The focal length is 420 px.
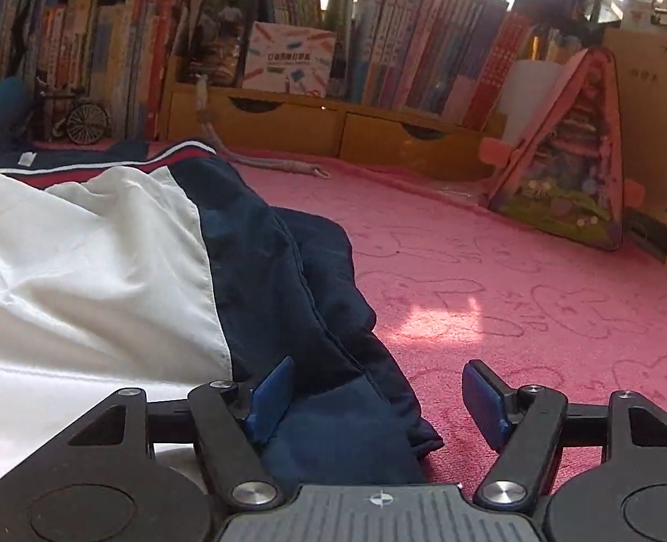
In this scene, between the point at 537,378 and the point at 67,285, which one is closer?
the point at 67,285

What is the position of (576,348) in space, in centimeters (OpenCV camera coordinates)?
(14.9, 4.9, 22.9)

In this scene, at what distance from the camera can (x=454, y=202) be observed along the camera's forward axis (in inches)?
19.27

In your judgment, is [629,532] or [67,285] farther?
[67,285]

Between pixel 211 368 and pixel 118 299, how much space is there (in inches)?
1.81

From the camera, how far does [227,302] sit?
0.544ft

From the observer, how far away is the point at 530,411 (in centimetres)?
8.1

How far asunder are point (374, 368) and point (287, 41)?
499 millimetres

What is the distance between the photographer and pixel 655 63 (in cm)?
41.9

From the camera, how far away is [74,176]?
0.847ft

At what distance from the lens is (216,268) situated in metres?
0.175

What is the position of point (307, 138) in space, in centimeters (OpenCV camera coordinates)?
(-3.7, -17.8, 55.8)

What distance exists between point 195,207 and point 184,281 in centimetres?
5.1

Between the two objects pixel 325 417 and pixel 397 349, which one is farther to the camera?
pixel 397 349

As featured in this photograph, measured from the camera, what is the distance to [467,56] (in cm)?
57.3

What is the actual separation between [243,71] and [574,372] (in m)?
0.539

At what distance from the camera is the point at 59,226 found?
202 mm

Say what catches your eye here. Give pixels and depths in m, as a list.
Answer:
- jacket [60, 274]: 0.152 m
